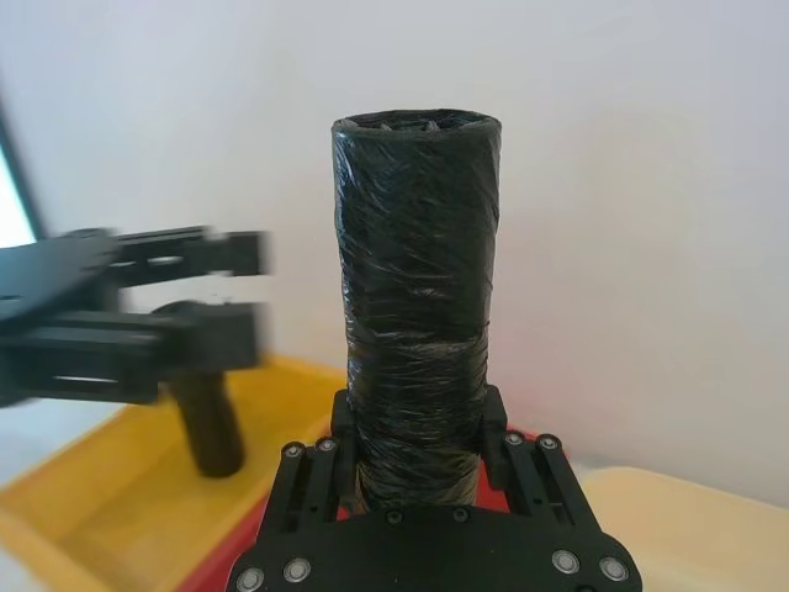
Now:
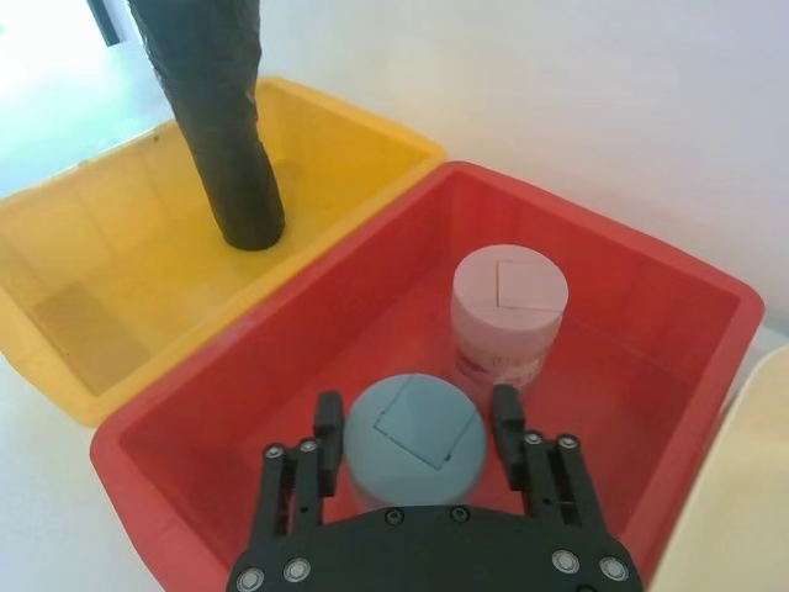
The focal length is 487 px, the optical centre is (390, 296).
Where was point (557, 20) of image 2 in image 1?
hidden
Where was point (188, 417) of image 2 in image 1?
out of view
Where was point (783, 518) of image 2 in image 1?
out of view
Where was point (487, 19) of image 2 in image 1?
hidden
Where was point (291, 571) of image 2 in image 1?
on the gripper
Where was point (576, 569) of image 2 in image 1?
on the gripper
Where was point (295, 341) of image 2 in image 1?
hidden
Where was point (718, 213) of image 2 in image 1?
[583, 415]
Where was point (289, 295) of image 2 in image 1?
hidden
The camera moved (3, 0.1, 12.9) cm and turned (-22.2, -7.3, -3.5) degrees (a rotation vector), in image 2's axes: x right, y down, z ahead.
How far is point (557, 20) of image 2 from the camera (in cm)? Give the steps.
Same point in image 1: hidden, so can't triangulate
Estimated depth ≈ 27.3 cm
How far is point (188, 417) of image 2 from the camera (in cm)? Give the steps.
Same point in image 1: out of view, so can't triangulate
Estimated depth ≈ 20.3 cm
